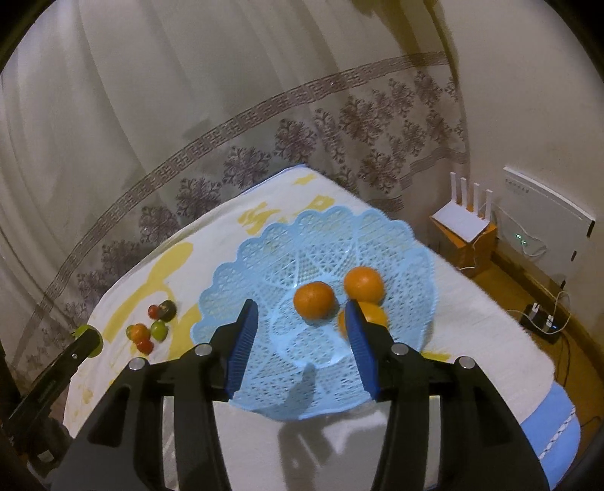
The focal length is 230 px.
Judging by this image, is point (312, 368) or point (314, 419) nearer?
point (314, 419)

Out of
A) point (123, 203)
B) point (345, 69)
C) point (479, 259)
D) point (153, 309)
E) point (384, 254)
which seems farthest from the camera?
point (479, 259)

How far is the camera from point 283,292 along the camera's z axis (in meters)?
0.262

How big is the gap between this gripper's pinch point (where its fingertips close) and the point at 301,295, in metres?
0.075

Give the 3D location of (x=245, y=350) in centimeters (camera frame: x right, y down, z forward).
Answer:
(-2.4, 4.5, 9.2)

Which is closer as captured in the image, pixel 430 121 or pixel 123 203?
pixel 123 203

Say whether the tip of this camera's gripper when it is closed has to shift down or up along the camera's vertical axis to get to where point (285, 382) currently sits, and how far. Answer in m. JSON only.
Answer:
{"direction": "down", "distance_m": 0.074}

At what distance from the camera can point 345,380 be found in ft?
0.491

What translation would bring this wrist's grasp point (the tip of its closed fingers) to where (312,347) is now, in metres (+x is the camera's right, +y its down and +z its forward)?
(0.011, 0.054, 0.068)

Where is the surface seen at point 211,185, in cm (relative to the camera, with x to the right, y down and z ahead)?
(-24.1, -17.1, 59.1)

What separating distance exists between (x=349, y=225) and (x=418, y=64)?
2.578 feet

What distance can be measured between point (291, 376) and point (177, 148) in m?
0.576

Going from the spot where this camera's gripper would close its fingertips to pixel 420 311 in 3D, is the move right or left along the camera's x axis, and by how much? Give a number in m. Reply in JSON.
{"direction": "right", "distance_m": 0.085}

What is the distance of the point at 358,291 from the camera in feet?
0.632

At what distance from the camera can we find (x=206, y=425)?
4.4 cm

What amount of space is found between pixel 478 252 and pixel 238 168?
0.933 metres

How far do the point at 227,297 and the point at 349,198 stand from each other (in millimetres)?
238

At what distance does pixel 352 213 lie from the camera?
0.803 feet

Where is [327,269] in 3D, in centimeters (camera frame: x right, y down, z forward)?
(3.2, 2.5, 26.1)

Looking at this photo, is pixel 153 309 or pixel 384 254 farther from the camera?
pixel 153 309

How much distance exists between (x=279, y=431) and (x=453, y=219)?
3.141ft

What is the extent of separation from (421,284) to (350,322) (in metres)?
0.085

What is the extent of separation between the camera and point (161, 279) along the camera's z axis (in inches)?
17.17

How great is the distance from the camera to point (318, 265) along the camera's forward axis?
0.267 m

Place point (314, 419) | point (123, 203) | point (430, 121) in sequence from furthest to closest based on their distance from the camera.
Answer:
point (430, 121) > point (123, 203) > point (314, 419)

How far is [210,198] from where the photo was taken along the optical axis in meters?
0.607

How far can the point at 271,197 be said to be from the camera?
0.452 m
